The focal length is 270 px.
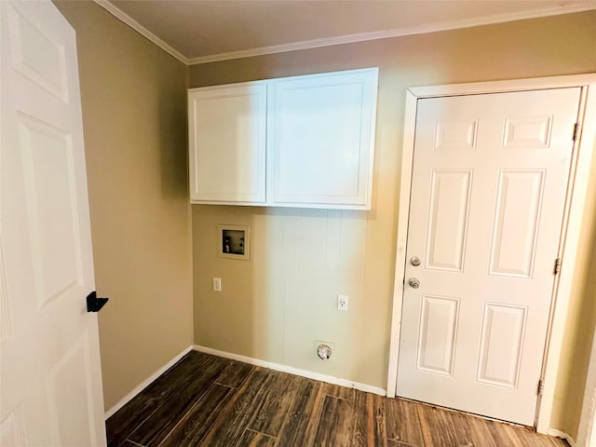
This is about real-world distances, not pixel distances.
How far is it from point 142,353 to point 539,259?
2639 mm

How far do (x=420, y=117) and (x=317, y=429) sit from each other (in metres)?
2.02

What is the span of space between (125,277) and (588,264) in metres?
2.77

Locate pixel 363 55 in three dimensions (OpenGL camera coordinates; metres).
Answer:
(0.43, 1.10, -1.76)

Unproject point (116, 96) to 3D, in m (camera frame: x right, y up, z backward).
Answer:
(-1.08, 0.76, -1.61)

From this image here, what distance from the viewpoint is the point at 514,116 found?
1537mm

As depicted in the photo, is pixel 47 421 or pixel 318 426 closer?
pixel 47 421

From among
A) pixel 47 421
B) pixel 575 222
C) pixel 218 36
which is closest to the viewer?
pixel 47 421

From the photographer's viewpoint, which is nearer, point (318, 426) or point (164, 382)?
point (318, 426)

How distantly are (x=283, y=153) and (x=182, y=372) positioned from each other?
73.3 inches

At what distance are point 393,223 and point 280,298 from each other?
1018 mm

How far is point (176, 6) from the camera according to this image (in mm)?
1491

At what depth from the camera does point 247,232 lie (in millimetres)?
2139

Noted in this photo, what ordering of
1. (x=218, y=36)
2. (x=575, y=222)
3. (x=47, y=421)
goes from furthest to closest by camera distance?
1. (x=218, y=36)
2. (x=575, y=222)
3. (x=47, y=421)

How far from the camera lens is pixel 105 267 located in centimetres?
161

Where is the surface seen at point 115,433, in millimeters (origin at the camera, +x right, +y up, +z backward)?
(-1072, -1230, -1576)

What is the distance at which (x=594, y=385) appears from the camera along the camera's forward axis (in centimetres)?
145

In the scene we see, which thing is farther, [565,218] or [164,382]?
[164,382]

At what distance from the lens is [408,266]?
180 centimetres

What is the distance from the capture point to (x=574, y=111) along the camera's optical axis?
4.78 feet

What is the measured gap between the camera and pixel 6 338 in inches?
27.4

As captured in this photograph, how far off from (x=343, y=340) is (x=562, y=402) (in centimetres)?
132

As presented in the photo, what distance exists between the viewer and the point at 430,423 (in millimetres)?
1695
